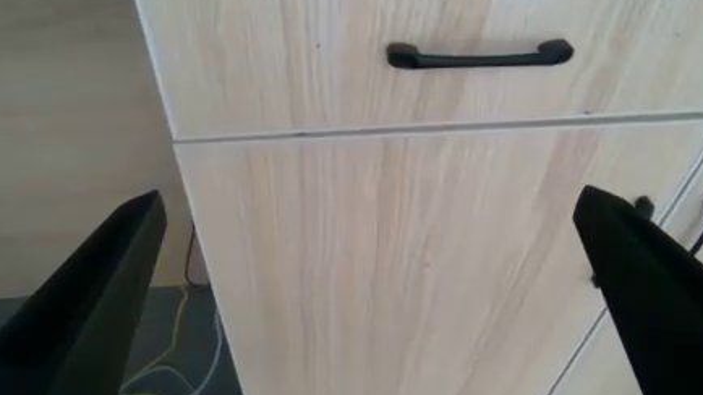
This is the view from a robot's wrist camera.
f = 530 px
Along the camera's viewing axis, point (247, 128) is 0.382 metres out.
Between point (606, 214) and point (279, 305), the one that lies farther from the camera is point (279, 305).
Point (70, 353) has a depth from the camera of 0.073 metres.
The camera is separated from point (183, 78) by 0.345 metres.
